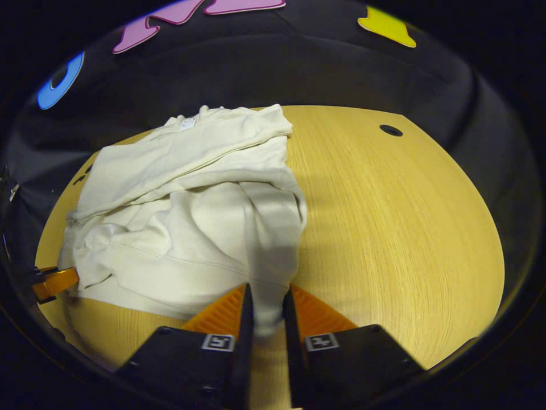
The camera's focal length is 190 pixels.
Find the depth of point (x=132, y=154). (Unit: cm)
Approx. 25.6 cm.

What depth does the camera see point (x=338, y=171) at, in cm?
Approx. 23.5 cm.

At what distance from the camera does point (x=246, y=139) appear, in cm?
Approx. 27.0 cm.

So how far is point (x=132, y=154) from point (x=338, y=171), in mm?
Approx. 360 mm.

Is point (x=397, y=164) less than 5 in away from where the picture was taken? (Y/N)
N.

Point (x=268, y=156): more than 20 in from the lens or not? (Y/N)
N.

